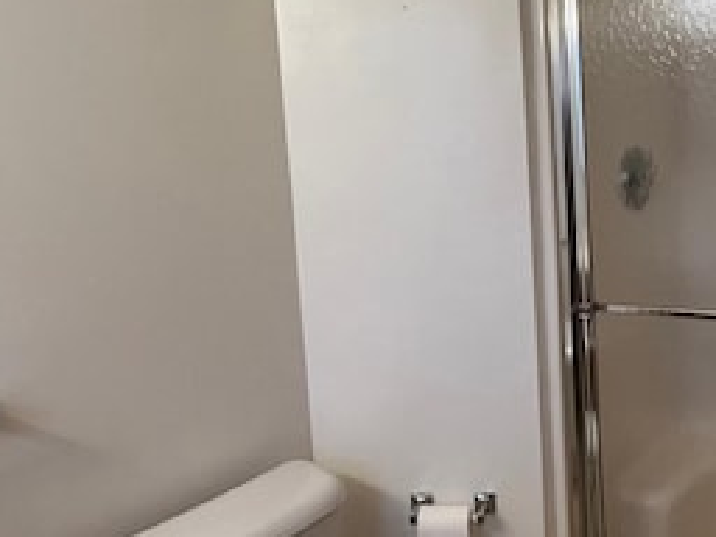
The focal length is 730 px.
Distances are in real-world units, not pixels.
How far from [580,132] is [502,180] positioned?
0.23m

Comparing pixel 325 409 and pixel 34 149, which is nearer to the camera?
pixel 34 149

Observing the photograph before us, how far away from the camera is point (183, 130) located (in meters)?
1.56

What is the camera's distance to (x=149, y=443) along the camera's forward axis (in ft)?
5.07

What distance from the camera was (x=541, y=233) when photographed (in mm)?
1630

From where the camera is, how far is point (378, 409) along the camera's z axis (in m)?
1.78

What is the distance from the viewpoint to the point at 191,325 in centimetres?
160

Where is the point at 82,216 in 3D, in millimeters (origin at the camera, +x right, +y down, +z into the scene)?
(-466, -98, 1438)

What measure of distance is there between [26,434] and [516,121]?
108 cm

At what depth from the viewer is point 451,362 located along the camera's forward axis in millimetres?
1703

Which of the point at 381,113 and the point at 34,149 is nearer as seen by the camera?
the point at 34,149

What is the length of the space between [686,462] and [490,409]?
0.60 m

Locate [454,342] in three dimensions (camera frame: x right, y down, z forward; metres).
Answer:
(0.24, 0.17, 1.69)

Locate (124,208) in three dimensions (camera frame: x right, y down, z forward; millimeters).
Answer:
(-411, -118, 1486)

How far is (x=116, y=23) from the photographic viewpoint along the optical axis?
57.2 inches

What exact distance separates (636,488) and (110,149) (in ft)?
4.73

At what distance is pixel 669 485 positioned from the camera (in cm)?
182

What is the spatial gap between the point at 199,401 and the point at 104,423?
0.19 m

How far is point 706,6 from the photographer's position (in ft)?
4.83

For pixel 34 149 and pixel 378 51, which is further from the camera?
pixel 378 51

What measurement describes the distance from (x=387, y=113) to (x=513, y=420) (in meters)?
0.76
